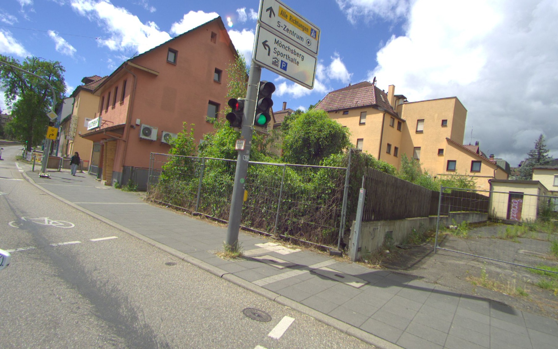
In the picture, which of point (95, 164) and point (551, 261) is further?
point (95, 164)

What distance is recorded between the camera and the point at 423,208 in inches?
455

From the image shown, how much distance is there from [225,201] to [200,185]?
131 cm

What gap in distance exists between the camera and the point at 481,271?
682 centimetres

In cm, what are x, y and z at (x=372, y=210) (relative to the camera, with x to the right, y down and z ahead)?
(215, 62, 668)

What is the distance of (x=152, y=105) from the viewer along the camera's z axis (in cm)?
1645

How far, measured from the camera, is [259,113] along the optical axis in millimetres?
5251

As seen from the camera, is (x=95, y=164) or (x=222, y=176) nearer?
(x=222, y=176)

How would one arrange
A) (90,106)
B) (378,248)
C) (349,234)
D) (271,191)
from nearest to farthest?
(349,234) < (378,248) < (271,191) < (90,106)

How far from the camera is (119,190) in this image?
1452 cm

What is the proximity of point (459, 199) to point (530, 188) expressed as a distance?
315 inches

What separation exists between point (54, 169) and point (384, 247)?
2424 cm

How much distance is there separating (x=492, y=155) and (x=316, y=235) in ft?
180

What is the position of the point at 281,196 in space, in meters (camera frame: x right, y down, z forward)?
(0.02, 0.38, 7.92)

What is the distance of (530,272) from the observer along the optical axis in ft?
24.5

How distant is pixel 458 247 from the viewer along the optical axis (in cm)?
1022

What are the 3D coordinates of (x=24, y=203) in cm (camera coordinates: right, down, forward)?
(-733, 58, 823)

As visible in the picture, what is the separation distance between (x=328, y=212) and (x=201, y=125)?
13.9 metres

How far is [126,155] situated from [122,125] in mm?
1551

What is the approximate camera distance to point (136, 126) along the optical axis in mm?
15974

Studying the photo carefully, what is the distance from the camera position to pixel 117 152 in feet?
53.2

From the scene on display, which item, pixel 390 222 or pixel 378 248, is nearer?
pixel 378 248

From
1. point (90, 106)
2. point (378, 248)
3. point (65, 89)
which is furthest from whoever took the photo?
point (65, 89)
